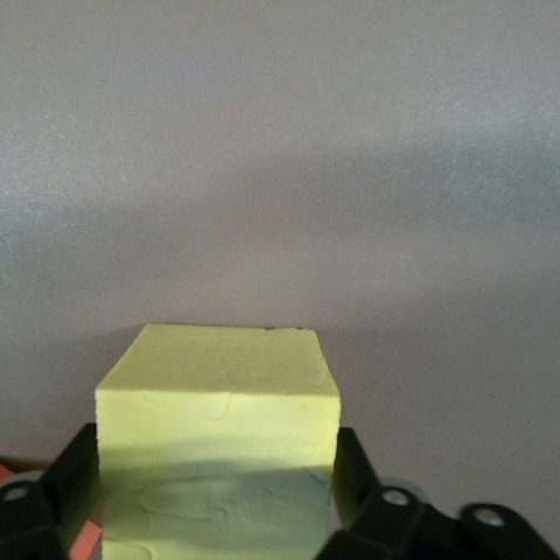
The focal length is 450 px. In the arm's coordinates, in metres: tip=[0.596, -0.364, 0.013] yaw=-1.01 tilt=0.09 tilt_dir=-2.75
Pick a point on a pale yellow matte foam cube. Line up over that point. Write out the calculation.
Pale yellow matte foam cube: pixel (218, 417)
Where the gripper would land: (219, 456)
Error right in the image ~ 0.004 m
Error up in the image ~ 0.035 m
Image right, in the arm's axes = (cos(yaw), sin(yaw)) = (cos(-1.01), sin(-1.01)) = (0.532, -0.847)
Image up, in the arm's axes = (-sin(yaw), cos(yaw)) = (0.847, 0.532)
Move = error right * image right + error up * image up = 0.004 * (0.532, -0.847) + 0.035 * (0.847, 0.532) = (0.032, 0.015) m
New position = tip + move = (0.596, -0.364) + (0.032, 0.015) = (0.628, -0.349) m
Distance to move = sqrt(0.032**2 + 0.015**2) = 0.035 m
Lined up to begin with (within 0.02 m)? 0.035 >= 0.02, so no
